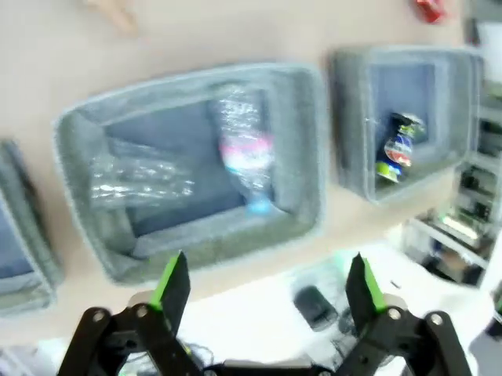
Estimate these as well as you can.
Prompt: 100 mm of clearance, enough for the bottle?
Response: yes

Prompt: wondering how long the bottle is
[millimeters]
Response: 168 mm

